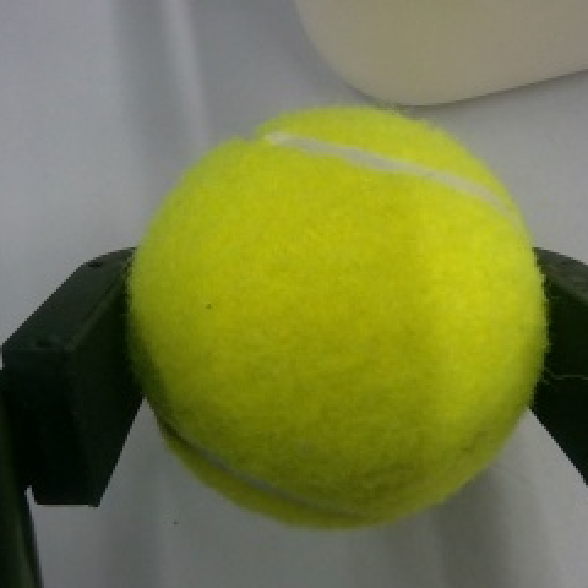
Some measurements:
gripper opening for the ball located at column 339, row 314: 0.062 m.
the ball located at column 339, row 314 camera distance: 0.067 m.
